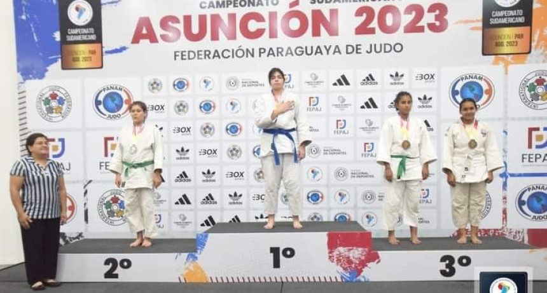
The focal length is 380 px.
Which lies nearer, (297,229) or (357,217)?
(297,229)

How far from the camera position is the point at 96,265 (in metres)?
3.48

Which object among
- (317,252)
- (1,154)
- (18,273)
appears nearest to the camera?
(317,252)

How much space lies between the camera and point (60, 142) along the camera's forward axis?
15.6 ft

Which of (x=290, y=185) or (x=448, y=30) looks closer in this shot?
(x=290, y=185)

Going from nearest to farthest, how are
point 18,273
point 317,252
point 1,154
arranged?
point 317,252 → point 18,273 → point 1,154

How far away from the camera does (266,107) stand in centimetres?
355

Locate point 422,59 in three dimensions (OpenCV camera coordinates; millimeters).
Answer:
(1715, -1006, 4398)

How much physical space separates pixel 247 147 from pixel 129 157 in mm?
1460

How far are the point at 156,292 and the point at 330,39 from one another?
10.6 feet

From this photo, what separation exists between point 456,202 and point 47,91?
486 centimetres

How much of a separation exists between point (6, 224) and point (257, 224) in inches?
136

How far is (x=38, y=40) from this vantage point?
469 centimetres

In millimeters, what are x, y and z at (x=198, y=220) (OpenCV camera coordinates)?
(-922, 902, 4660)

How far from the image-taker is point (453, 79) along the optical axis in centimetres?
438

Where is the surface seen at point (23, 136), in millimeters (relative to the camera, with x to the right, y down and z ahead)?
(-3133, -120, 4781)

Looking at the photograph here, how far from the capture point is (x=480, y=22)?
4328mm

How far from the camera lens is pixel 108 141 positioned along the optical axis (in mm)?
4707

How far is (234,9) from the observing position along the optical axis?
15.0ft

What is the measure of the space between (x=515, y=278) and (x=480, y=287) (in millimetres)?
170

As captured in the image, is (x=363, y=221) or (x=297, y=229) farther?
(x=363, y=221)

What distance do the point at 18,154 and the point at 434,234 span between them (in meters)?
5.23

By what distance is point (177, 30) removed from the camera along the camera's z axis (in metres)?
4.60
